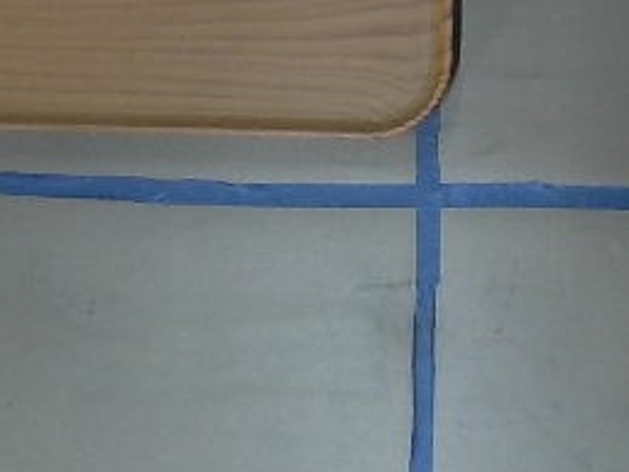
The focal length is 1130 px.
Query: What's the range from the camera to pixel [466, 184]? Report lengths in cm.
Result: 47.4 centimetres from the camera.
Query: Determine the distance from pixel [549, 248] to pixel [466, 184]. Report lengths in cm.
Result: Looks like 4.4 centimetres.
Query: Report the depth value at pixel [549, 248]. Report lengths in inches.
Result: I'd say 18.5 inches.
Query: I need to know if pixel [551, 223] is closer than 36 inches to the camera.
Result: Yes
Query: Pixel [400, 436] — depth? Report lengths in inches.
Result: Depth: 19.3 inches.
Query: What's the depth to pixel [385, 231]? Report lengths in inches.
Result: It's roughly 19.0 inches from the lens.
